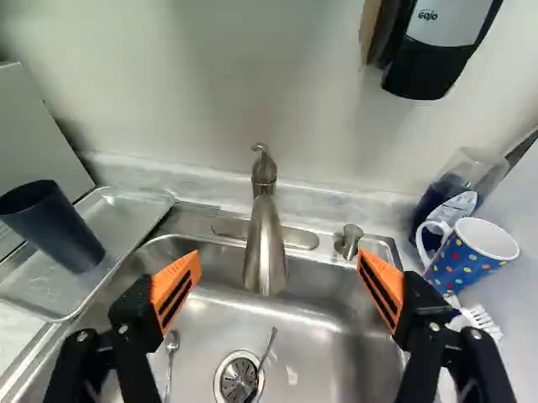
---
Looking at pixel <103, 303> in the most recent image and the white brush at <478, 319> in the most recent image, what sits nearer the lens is the white brush at <478, 319> in the most recent image.
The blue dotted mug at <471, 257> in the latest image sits 0.302 m from the camera.
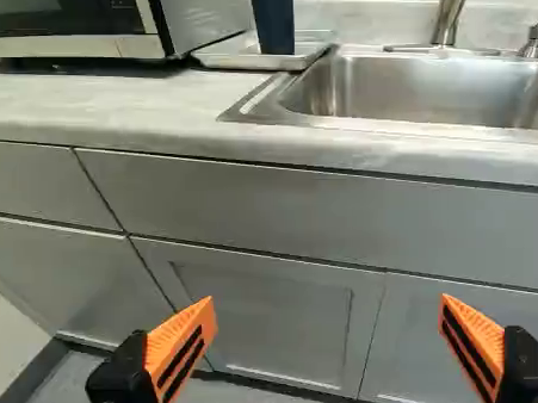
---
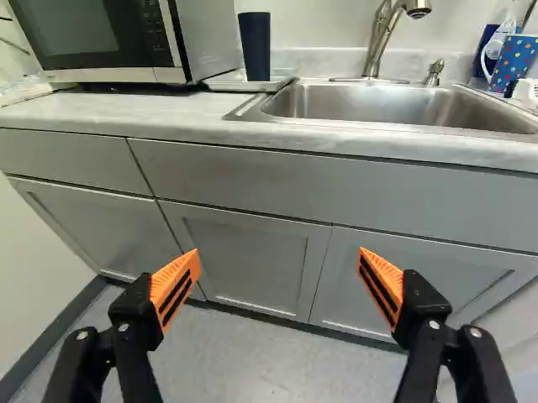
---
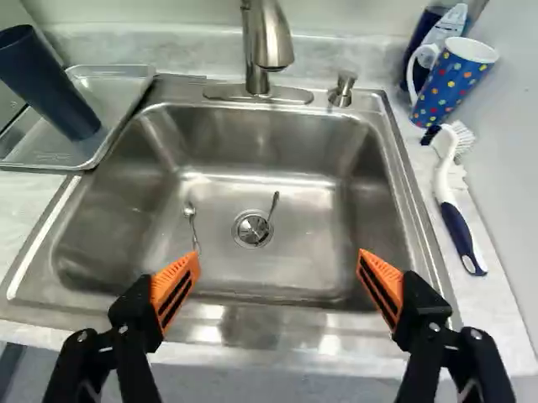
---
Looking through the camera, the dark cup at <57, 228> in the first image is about 0.325 m away.
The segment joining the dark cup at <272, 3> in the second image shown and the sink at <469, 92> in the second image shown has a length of 0.459 m.
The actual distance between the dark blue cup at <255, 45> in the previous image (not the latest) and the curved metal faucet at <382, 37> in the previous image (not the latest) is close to 0.372 m.
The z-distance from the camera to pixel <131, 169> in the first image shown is 0.536 m.
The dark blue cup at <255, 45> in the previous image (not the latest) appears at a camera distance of 0.546 m.
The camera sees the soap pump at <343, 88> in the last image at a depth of 0.436 m.
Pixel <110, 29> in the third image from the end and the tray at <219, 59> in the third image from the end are 0.201 m apart.
